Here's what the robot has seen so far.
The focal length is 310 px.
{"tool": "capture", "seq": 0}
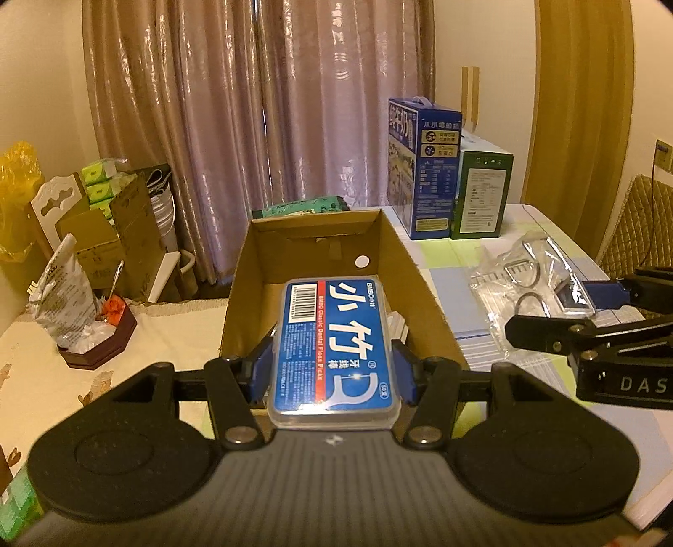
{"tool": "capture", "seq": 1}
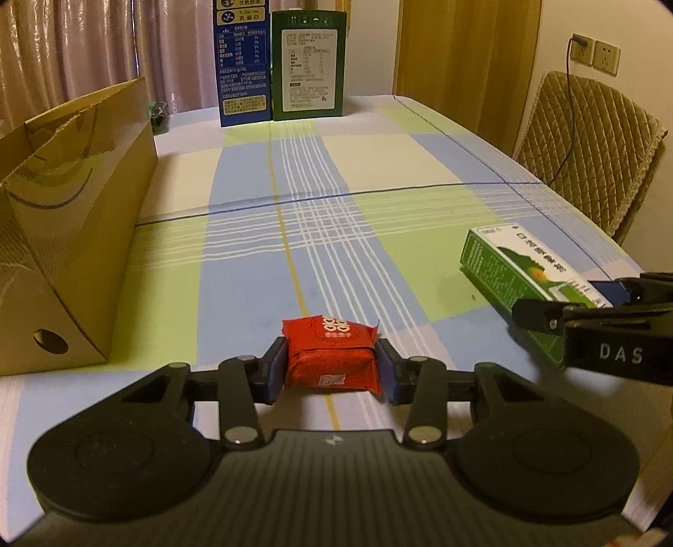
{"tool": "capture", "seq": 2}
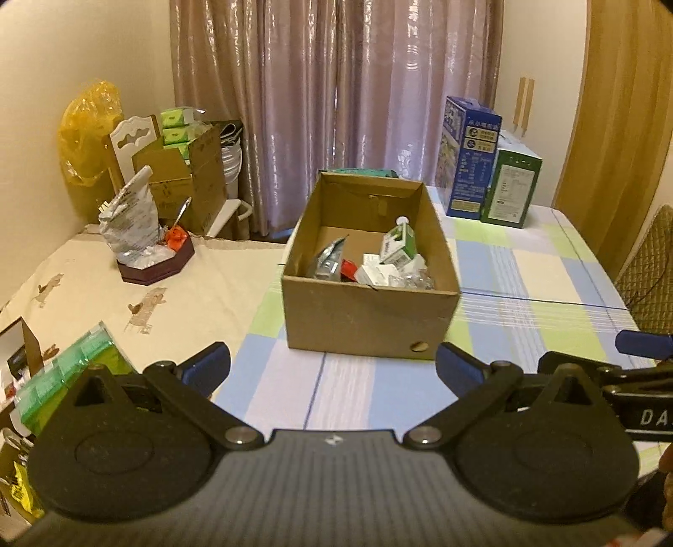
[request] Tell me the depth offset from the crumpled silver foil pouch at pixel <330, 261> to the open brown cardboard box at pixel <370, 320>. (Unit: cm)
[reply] about -10.3 cm
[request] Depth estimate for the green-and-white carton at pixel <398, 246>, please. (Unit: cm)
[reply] about 51.2 cm
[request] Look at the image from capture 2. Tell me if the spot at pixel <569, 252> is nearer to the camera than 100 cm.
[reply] yes
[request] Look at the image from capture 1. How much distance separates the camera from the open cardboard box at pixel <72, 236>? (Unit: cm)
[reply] about 13.2 cm
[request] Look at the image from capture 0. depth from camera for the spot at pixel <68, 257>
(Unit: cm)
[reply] about 70.5 cm
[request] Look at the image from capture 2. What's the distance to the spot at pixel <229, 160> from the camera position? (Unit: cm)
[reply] about 146.3 cm
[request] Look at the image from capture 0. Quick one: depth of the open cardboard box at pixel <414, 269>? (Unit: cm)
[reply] about 35.3 cm
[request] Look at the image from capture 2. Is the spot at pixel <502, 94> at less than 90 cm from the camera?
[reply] no
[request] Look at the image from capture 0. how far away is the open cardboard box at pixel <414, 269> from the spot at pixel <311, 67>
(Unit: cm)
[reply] about 130.5 cm
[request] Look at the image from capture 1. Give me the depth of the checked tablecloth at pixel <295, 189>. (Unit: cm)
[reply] about 31.3 cm
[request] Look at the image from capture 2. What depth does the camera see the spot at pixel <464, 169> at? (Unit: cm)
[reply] about 65.8 cm
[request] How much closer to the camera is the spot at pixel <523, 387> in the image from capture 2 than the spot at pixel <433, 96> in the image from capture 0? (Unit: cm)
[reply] 123.4 cm
